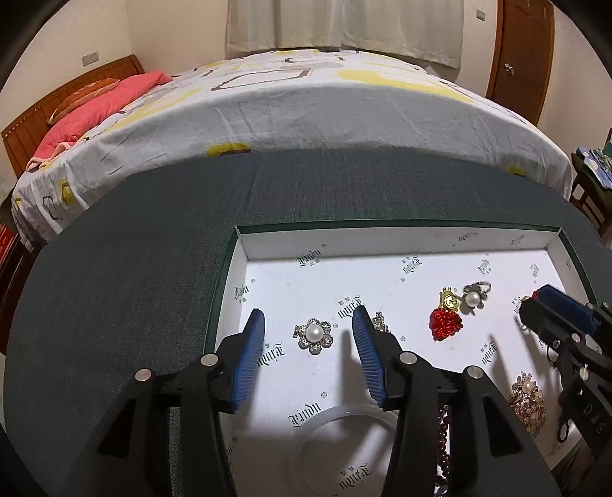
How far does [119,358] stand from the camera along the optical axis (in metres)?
0.128

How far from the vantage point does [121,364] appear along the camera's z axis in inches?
4.93

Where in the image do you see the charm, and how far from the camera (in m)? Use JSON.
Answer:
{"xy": [446, 321], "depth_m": 0.131}

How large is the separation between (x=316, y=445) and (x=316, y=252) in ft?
0.417

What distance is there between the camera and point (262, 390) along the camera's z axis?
0.386 feet

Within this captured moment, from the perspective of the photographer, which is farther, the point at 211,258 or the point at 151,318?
the point at 211,258

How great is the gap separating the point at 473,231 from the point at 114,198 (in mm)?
478

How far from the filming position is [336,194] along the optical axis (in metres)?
0.248

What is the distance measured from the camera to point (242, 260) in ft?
0.528

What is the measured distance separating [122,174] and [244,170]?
1.050 ft

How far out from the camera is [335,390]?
0.117 metres

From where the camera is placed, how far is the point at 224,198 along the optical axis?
24.9 cm

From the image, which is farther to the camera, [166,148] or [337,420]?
[166,148]

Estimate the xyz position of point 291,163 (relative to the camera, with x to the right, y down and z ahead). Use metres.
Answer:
(-0.024, -0.124, 0.298)

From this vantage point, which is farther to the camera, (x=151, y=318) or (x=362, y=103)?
(x=362, y=103)

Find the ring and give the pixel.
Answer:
[474,296]

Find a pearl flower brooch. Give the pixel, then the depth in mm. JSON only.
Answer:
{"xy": [314, 335], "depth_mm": 138}

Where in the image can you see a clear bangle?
[344, 428]

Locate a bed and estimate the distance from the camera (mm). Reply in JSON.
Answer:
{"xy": [306, 107], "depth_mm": 308}

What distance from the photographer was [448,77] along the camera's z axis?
116.8 cm

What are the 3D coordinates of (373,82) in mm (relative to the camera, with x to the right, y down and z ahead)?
(105, -280, 293)

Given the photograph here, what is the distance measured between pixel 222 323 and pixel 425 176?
0.956 ft

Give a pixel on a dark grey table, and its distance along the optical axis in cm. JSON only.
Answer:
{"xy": [153, 249], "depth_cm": 20.2}
